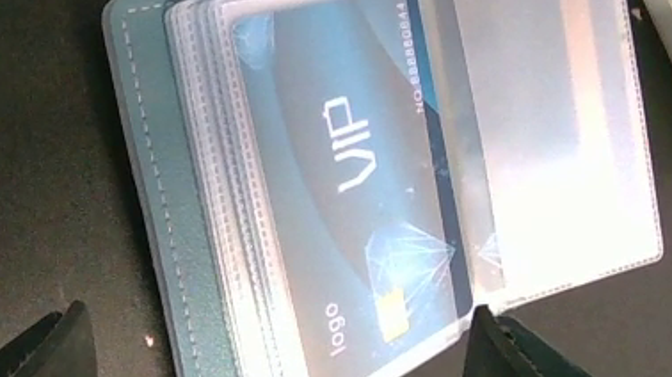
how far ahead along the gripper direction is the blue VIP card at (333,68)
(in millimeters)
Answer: 72 mm
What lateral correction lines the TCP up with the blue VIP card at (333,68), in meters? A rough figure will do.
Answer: right by 0.01 m
